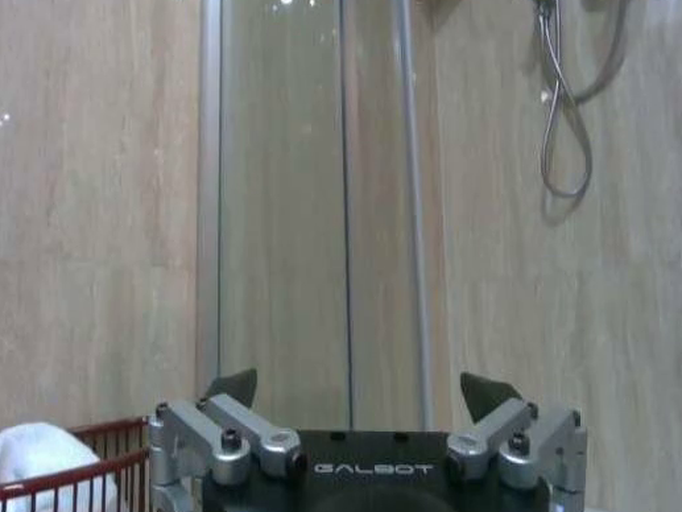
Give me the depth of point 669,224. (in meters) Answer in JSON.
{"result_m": 1.025}
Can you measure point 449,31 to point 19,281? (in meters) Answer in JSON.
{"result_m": 1.367}
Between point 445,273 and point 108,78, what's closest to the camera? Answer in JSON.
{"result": "point 108,78"}
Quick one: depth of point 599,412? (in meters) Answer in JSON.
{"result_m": 1.098}
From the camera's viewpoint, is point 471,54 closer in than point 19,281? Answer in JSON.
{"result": false}
